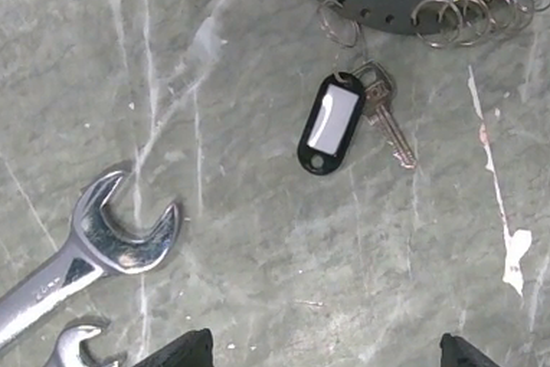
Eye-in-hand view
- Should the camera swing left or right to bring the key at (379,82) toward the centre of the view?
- Right.
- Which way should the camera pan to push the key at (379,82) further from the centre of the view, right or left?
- Left.
